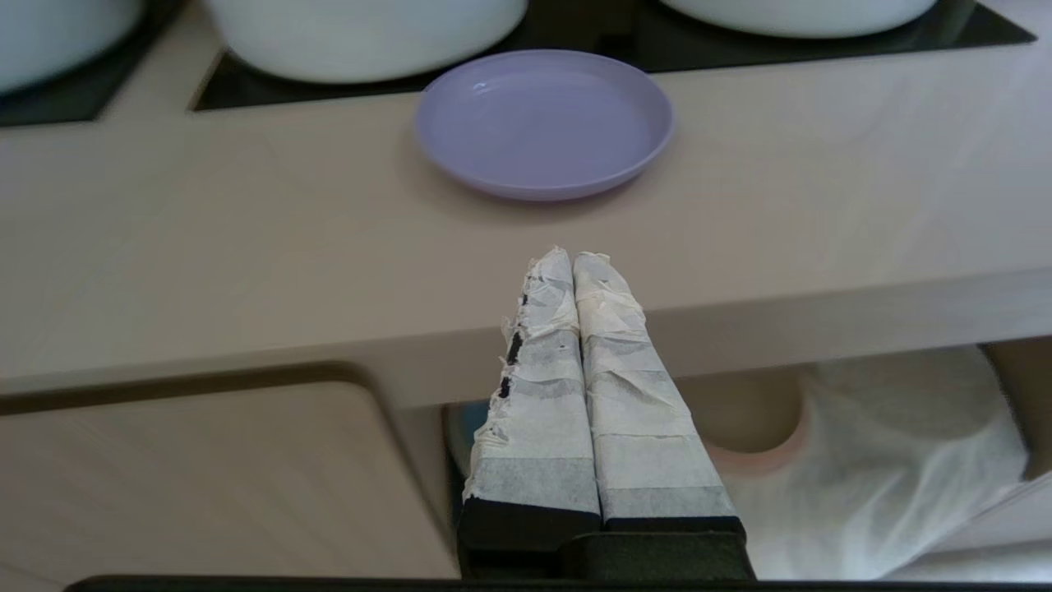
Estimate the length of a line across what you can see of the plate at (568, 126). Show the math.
Physical size ≈ 19.8 cm
Edge pixels: (414, 126), (675, 126)
Size in the image = 675 - 414 = 261 px
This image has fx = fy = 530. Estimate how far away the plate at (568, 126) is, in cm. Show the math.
Depth = focal length × physical size / size in the image = 530 × 19.8 / 261 = 40.2 cm
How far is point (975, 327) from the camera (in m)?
0.381
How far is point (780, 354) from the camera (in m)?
0.373
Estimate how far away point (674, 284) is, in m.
0.328
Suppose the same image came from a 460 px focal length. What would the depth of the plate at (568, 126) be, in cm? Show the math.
Depth = focal length × physical size / size in the image = 460 × 19.8 / 261 = 34.9 cm
